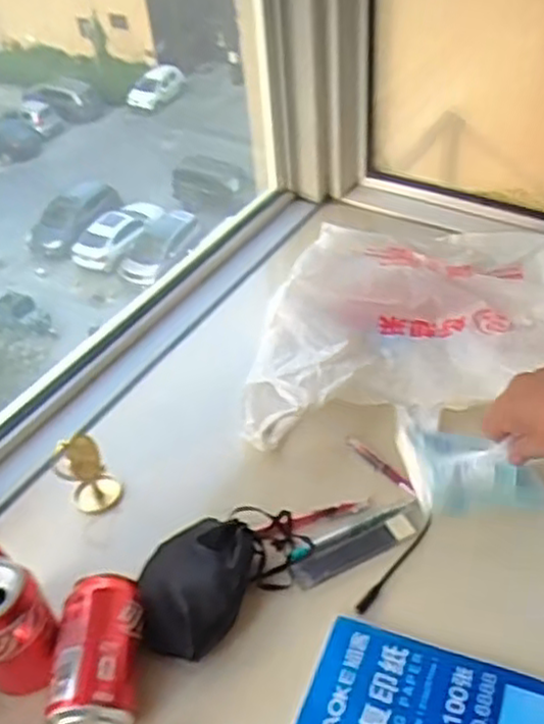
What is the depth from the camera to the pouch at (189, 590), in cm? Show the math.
Edges: (197, 522), (197, 661)
Physical size across the view ≈ 12.2 cm
Size in the image = 661 - 522 = 139 px
Focal length ≈ 740 px
Distance from the camera = focal length × physical size / size in the image = 740 × 12.2 / 139 = 64.9 cm
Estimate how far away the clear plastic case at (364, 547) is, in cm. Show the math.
Edges: (289, 572), (421, 509)
Physical size across the view ≈ 13.8 cm
Size in the image = √((421 - 289)² + (572 - 509)²) = 146 px
Distance from the camera = focal length × physical size / size in the image = 740 × 13.8 / 146 = 69.9 cm
